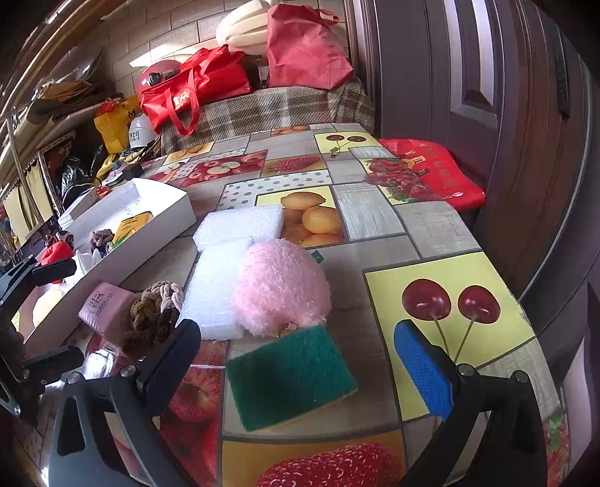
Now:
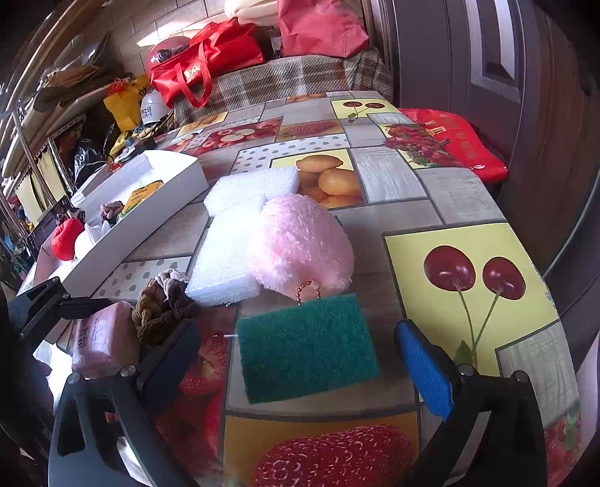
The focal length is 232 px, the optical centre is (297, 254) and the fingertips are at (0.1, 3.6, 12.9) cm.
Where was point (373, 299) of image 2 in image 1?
[354, 330]
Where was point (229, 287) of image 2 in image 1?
[219, 325]
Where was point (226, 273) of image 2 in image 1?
[215, 313]
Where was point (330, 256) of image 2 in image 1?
[304, 299]
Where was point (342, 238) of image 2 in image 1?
[318, 278]
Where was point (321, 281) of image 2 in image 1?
[298, 323]
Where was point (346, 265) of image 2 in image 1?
[320, 305]
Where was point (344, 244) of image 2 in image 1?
[320, 284]
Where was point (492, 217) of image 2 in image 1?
[467, 248]
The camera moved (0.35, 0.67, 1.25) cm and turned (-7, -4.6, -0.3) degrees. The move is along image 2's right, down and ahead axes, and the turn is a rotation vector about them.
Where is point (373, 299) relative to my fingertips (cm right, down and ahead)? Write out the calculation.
In image 1: (354, 330)
Lens distortion: small
With the camera's turn undone = (354, 330) rotated by (7, 4.6, 0.3) degrees = (372, 301)
Shift in y = 301 - 299 = 2 px, too small to triangulate
Estimated depth: about 13.5 cm
Right of the camera: about 4.7 cm
Down from the camera: about 2.8 cm
From the fingertips = (right, down, depth) - fingertips = (4.7, 2.8, 13.5) - (0.1, 3.6, 12.9) = (4.6, -0.8, 0.6) cm
Between the fingers? maybe
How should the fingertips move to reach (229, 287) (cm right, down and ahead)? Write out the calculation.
In image 1: (219, 325)
Lens distortion: too large to triangulate
Estimated depth: about 13.6 cm
Right of the camera = (x - centre x) * depth / focal length = (229 - 297) * 13.6 / 232 = -4.0 cm
Down from the camera = (y - centre y) * depth / focal length = (287 - 254) * 13.6 / 232 = 1.9 cm
From the fingertips = (right, down, depth) - fingertips = (-4.0, 1.9, 13.6) - (0.1, 3.6, 12.9) = (-4.1, -1.7, 0.7) cm
Between the fingers? maybe
